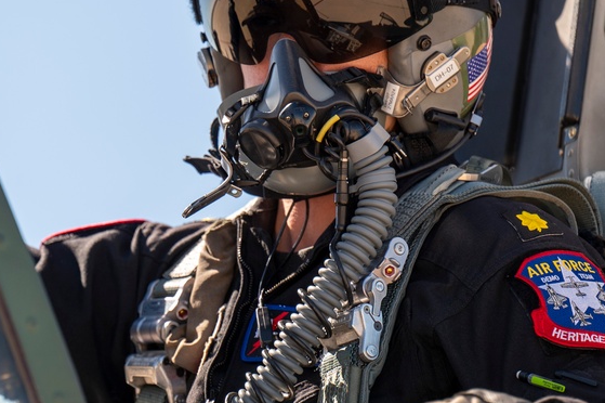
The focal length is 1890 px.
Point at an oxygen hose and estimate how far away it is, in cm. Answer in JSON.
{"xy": [285, 346], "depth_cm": 169.3}
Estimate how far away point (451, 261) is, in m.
1.716
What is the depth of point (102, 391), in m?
2.096
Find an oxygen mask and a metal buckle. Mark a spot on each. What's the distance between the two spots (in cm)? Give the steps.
Oxygen mask: pixel (293, 129), depth ≈ 180.0 cm
Metal buckle: pixel (371, 304), depth ≈ 167.2 cm
Gap across the image ≈ 17.2 cm
Depth gap = 180.0 − 167.2 = 12.8 cm
Total distance = √(gap across the image² + depth gap²) = √(17.2² + 12.8²) = 21.4 cm
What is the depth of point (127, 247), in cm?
212.2
